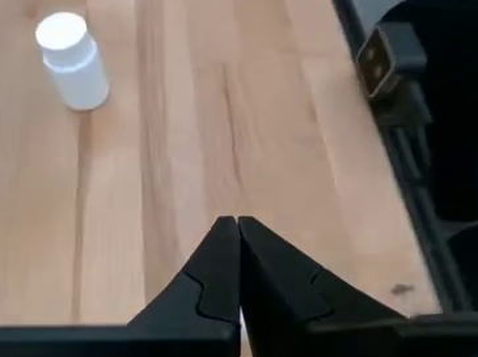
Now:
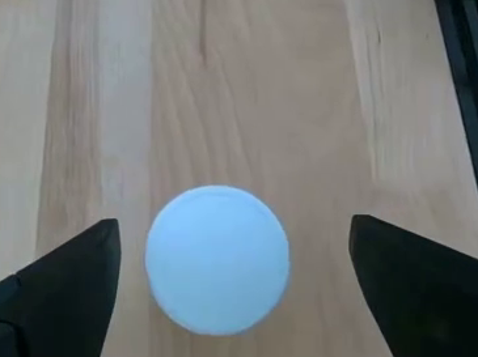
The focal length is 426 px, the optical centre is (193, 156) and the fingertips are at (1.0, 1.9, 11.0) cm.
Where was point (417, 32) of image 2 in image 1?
[369, 151]
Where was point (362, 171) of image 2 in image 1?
[346, 243]
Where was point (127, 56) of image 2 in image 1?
[190, 184]
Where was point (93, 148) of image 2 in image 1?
[176, 242]
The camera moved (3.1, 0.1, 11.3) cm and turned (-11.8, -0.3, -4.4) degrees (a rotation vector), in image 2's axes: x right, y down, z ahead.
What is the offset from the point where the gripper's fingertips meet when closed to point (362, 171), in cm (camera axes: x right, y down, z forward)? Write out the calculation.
Match in image 1: (346, 243)
Lens distortion: small, but the point shifts too little to triangulate reliably
Depth ≈ 18.2 cm
Right of the camera = (x - centre x) × depth / focal length = (362 - 193) × 18.2 / 426 = 7.2 cm
Down from the camera = (y - centre y) × depth / focal length = (171 - 156) × 18.2 / 426 = 0.6 cm
From the fingertips = (right, down, depth) - fingertips = (7.2, 0.6, 18.2) - (1.0, 1.9, 11.0) = (6.2, -1.3, 7.2) cm
Is that point where the fingertips would close? no
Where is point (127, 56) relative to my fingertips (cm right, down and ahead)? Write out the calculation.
Match in image 1: (190, 184)
Lens distortion: small
Corrected for the turn = (190, 184) rotated by (11.8, 0.3, 4.4) degrees = (193, 96)
Parallax in x = 193 - 127 = 66 px
Pixels from centre = 193 - 193 = 0 px
Depth = (focal length × move right - pixels from centre × move ahead) / parallax = (426 × 3.1 - 0 × 11.3) / 66 = (1320.6 - 0) / 66 = 1320.6 / 66 = 20.0 cm
Right of the camera = (x - centre x) × depth / focal length = (127 - 193) × 20.0 / 426 = -3.1 cm
Down from the camera = (y - centre y) × depth / focal length = (56 - 156) × 20.0 / 426 = -4.7 cm
From the fingertips = (right, down, depth) - fingertips = (-3.1, -4.7, 20.0) - (1.0, 1.9, 11.0) = (-4.1, -6.6, 9.0) cm
Is that point where the fingertips would close? no
